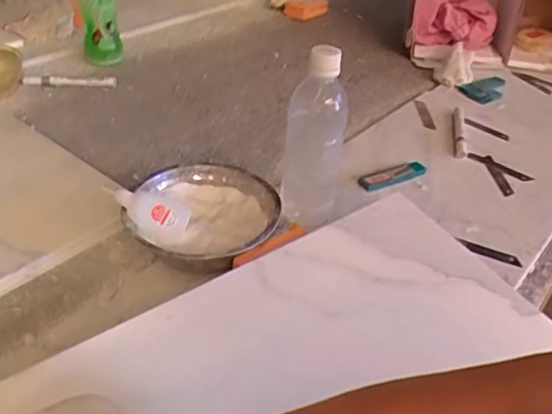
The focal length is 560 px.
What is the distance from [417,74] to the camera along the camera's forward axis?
107.6cm

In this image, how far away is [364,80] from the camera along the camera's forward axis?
39.02 inches

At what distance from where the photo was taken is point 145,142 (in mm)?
818

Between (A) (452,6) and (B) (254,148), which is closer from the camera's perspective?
(B) (254,148)

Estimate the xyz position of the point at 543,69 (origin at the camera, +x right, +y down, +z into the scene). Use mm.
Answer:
(524, -270, 1105)

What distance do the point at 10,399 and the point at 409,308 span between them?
0.35 metres

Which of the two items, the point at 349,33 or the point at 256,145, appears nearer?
the point at 256,145

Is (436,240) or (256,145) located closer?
(436,240)

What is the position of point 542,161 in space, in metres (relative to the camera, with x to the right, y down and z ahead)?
(0.386, -0.066, 0.817)

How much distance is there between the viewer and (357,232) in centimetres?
60.3

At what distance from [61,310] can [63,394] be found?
0.519ft

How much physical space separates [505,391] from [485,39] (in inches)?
37.03

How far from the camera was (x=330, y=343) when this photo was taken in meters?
0.50

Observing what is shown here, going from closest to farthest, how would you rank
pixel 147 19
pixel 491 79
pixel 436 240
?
pixel 436 240 < pixel 491 79 < pixel 147 19

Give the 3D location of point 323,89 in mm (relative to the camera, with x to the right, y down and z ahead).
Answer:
(48, -119, 572)

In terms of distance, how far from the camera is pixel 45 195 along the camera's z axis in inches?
25.98

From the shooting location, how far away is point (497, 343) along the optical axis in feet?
1.72

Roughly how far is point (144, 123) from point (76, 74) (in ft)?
0.62

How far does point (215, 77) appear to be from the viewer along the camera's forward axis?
1.01m

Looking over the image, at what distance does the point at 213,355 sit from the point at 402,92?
69.9cm

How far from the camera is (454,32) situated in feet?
3.62

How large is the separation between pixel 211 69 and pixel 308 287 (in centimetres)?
62.1

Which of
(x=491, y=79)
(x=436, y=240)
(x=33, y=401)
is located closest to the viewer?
(x=33, y=401)
